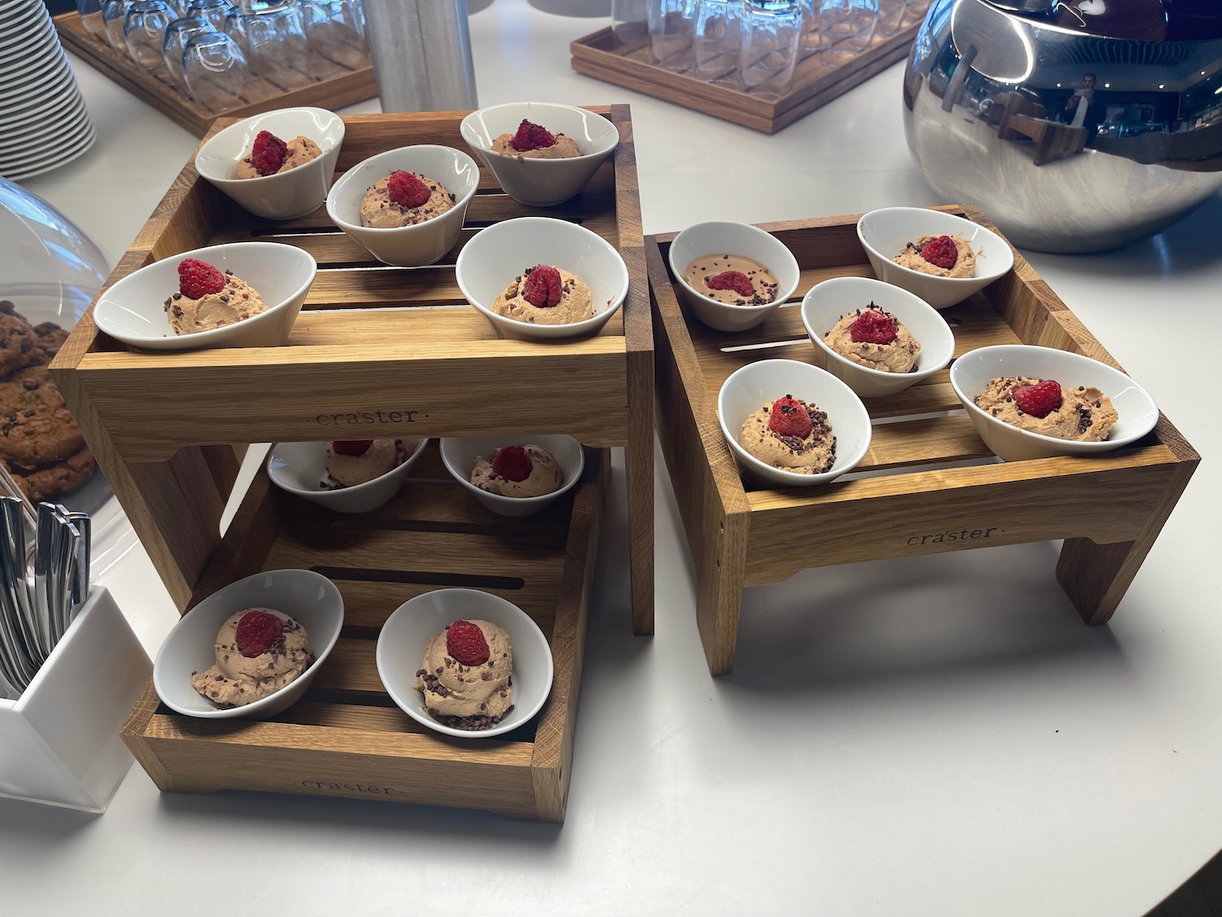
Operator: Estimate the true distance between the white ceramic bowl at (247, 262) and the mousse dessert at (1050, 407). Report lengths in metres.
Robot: It's about 0.430 m.
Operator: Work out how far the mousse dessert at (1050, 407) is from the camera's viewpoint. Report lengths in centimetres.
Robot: The camera is 69.5 cm from the mousse dessert at (1050, 407).
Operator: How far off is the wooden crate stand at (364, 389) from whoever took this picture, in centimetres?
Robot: It's 63.2 cm away.
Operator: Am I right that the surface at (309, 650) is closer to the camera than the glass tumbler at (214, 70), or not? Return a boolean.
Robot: True
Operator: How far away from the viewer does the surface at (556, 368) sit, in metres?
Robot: The camera is 0.627 m from the surface at (556, 368).
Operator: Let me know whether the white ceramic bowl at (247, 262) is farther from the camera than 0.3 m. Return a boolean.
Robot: True
